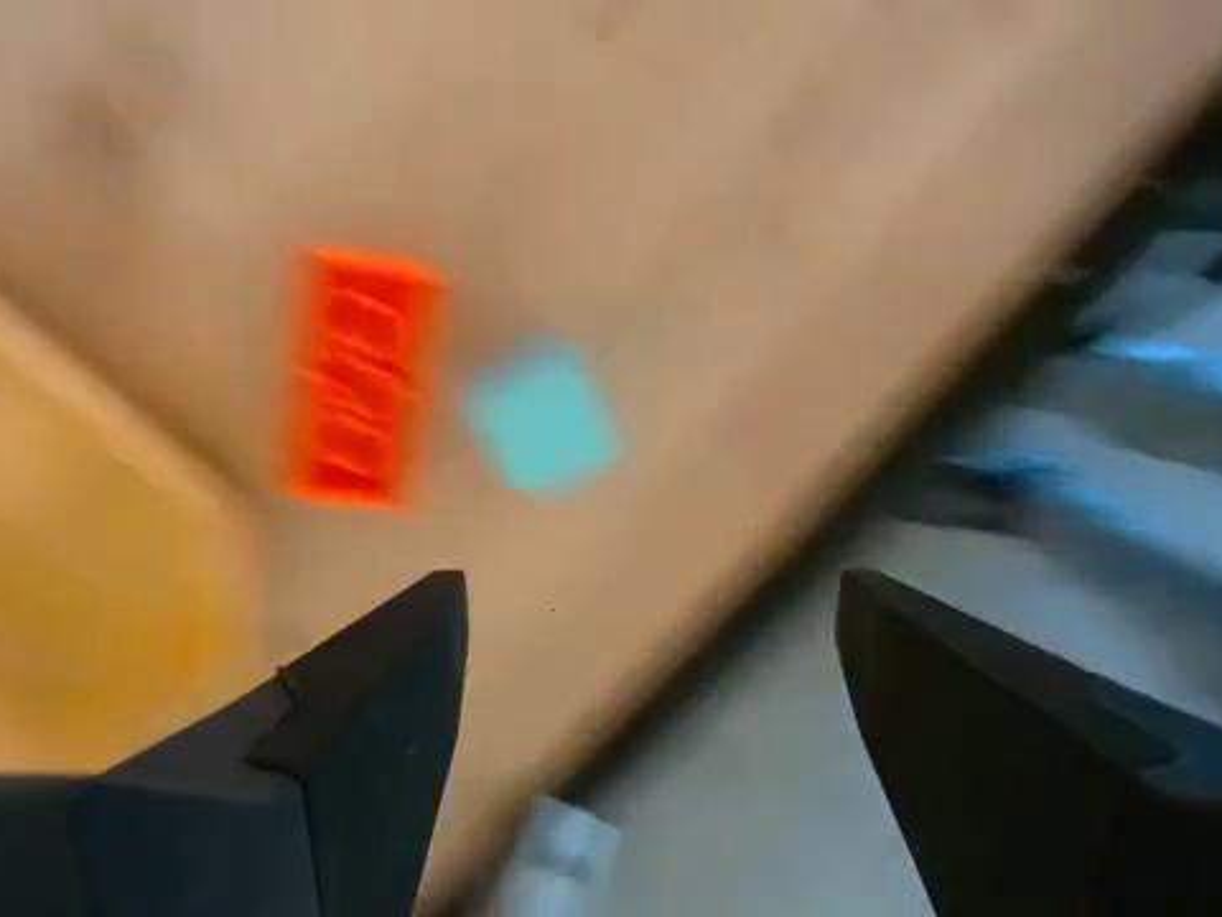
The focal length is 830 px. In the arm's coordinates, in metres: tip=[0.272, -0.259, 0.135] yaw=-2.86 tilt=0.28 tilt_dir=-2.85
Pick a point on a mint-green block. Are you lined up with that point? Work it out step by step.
Mint-green block: pixel (543, 419)
Going straight down, the gripper lands at: (484, 399)
Gap right in the picture ≈ 0.014 m
Gap up in the picture ≈ -0.005 m
Picture right, in the arm's axes = (cos(yaw), sin(yaw)) = (cos(-2.86), sin(-2.86)) = (-0.961, -0.278)
Picture up, in the arm's axes = (-sin(yaw), cos(yaw)) = (0.278, -0.961)
Move = gap right · picture right + gap up · picture up = 0.014 · (-0.961, -0.278) + (-0.005) · (0.278, -0.961) = (-0.015, 0.001) m
Target = tip + move = (0.272, -0.259) + (-0.015, 0.001) = (0.257, -0.258) m
Distance to move = √((-0.015)² + 0.001²) = 0.015 m
Lined up (within 0.02 m)? 0.015 < 0.02, so yes
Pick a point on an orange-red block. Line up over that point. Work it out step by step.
Orange-red block: pixel (360, 375)
Going straight down, the gripper lands at: (484, 399)
Gap right in the picture ≈ -0.030 m
Gap up in the picture ≈ 0.007 m
Picture right, in the arm's axes = (cos(yaw), sin(yaw)) = (cos(-2.86), sin(-2.86)) = (-0.961, -0.278)
Picture up, in the arm's axes = (-sin(yaw), cos(yaw)) = (0.278, -0.961)
Move = gap right · picture right + gap up · picture up = -0.030 · (-0.961, -0.278) + 0.007 · (0.278, -0.961) = (0.031, 0.002) m
Target = tip + move = (0.272, -0.259) + (0.031, 0.002) = (0.303, -0.257) m
Distance to move = √(0.031² + 0.002²) = 0.031 m
Lined up to begin with (within 0.02 m)? 0.031 ≥ 0.02, so no
